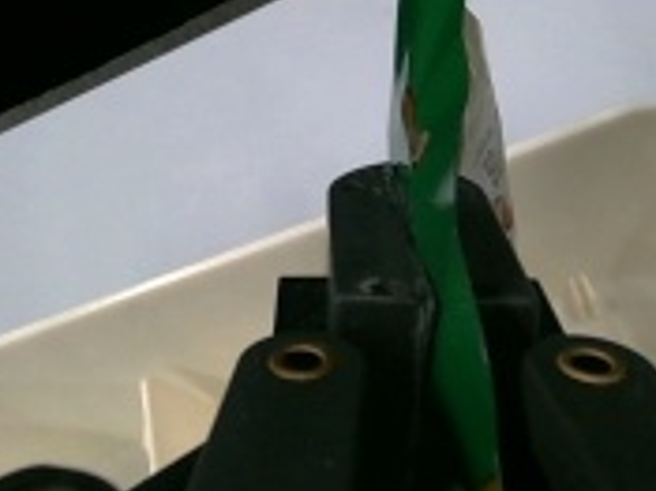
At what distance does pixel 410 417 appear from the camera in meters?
0.08

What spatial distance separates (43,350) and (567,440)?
194 millimetres

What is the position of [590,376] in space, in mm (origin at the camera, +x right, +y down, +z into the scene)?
(22, 11, 71)

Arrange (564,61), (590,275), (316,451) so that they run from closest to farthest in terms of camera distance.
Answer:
1. (316,451)
2. (590,275)
3. (564,61)

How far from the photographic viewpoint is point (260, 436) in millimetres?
65

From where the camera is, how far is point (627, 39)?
1.043 ft

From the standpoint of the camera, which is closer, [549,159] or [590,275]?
[549,159]

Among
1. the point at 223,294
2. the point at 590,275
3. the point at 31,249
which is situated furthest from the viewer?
the point at 31,249

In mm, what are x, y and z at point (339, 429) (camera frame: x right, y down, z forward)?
(1, 14, 66)

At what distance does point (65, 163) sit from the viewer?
1.238 feet

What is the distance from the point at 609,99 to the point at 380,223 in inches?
9.58

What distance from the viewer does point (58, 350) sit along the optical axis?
0.23m

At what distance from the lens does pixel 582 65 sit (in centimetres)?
31.9

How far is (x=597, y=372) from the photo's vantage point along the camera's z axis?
73 mm

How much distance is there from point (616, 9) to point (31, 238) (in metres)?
0.27

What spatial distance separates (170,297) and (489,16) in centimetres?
20.0

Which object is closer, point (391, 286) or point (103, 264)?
point (391, 286)

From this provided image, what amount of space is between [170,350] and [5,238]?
0.16m

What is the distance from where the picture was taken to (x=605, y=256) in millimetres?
257

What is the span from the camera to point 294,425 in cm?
6.6

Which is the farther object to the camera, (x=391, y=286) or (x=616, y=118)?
(x=616, y=118)

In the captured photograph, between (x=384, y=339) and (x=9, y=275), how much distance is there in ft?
1.03

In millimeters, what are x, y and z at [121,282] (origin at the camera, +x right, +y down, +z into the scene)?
(-85, 15, 339)
